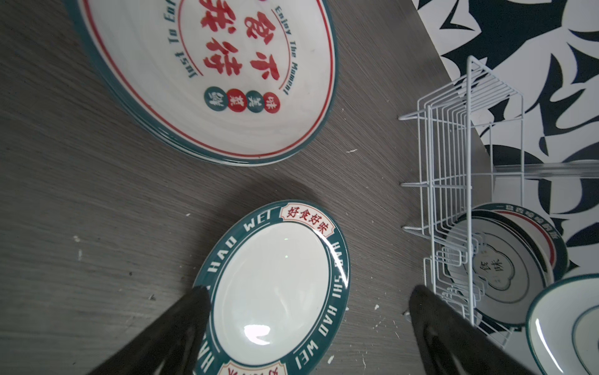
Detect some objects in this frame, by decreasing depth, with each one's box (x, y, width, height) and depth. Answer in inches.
1. white plate: [474, 203, 95, 78], 14.8 in
2. white plate: [447, 211, 102, 115], 14.7 in
3. white plate: [194, 201, 156, 174], 8.2 in
4. white plate: [66, 0, 271, 165], 7.0 in

